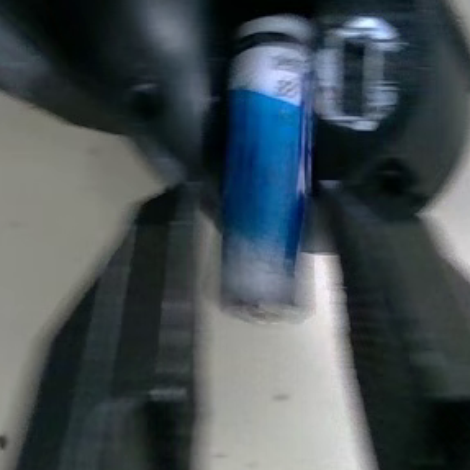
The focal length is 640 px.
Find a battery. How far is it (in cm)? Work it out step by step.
Location: (262, 184)
Edge pixels: (256, 309), (277, 43)
Size in the image = √((277 - 256)² + (309 - 43)²) = 267 px
Physical size ≈ 4.0 cm
Depth = focal length · physical size / size in the image = 640 · 4.0 / 267 = 9.6 cm
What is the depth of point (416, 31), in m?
0.096
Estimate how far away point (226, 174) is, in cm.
9.7
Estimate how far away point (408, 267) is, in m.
0.077
